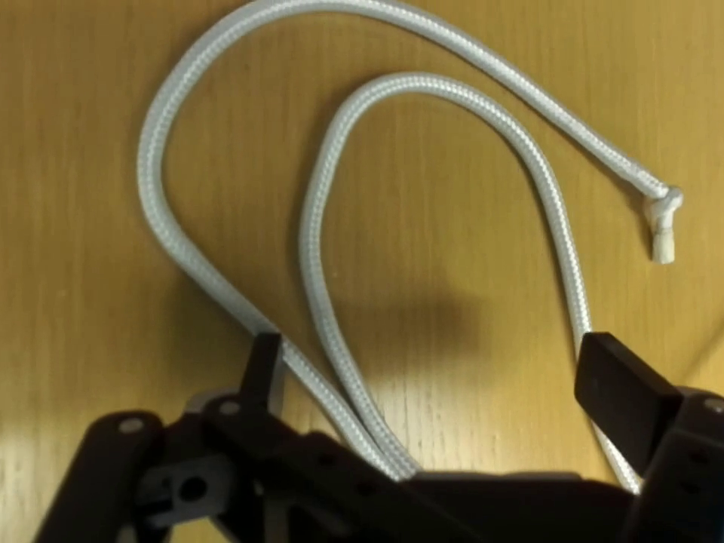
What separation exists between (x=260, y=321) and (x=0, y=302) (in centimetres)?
6.7

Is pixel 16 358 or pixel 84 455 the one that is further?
pixel 16 358

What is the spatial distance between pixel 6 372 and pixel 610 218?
0.205 meters

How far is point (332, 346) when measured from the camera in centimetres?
16.6

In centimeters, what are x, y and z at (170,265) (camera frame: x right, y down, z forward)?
(-5.3, -0.2, 15.0)

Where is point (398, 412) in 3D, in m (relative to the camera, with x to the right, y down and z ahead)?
(0.011, 0.045, 0.177)

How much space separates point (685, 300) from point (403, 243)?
12.7cm

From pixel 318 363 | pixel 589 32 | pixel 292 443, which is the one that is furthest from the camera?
pixel 589 32

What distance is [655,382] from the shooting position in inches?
5.18

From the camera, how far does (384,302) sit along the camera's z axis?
17.6 cm

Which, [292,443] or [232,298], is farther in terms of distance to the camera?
[232,298]

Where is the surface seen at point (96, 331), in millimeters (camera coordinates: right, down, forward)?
(-71, 16, 143)

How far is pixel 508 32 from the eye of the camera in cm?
19.8

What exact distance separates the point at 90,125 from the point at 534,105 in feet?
0.473

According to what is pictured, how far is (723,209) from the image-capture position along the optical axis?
239 millimetres

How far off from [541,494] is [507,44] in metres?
0.157

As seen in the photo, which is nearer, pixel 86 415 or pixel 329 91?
pixel 86 415

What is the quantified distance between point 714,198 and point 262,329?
0.642 feet

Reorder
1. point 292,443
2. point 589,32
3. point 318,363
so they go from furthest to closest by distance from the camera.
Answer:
point 589,32 → point 318,363 → point 292,443

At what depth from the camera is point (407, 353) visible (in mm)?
179

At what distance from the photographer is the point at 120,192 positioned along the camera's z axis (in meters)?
0.146

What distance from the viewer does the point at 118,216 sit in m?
0.145

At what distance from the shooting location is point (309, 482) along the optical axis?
8.5cm
